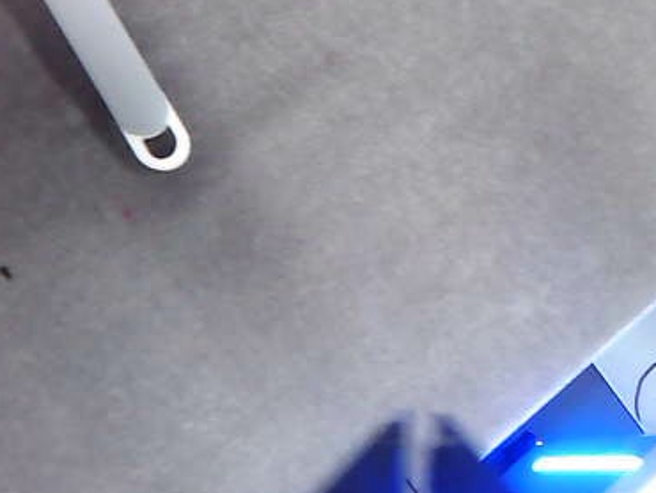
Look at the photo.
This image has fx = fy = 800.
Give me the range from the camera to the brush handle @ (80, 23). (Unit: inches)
11.3 inches
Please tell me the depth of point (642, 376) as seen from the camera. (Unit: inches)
41.3 inches
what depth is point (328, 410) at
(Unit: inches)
11.5 inches
